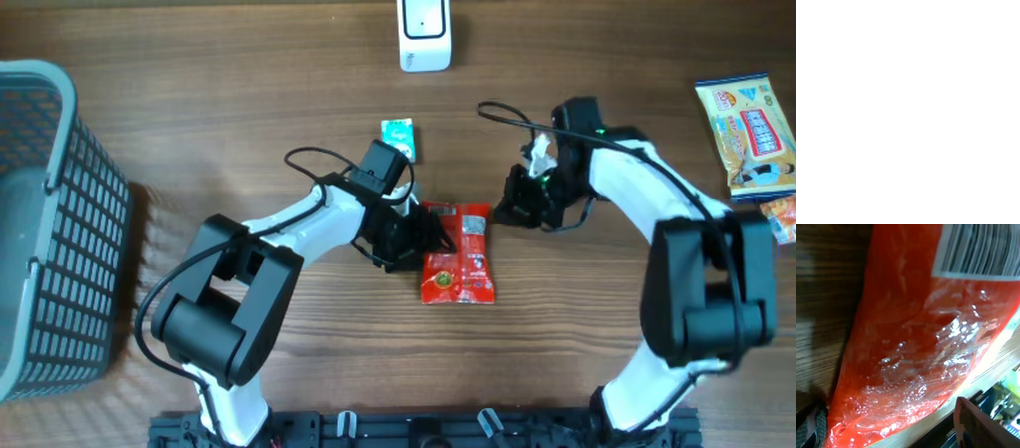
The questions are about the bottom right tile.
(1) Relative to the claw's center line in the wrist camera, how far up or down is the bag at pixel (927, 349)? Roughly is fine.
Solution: 3 cm up
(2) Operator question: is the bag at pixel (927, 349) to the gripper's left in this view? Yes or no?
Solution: no
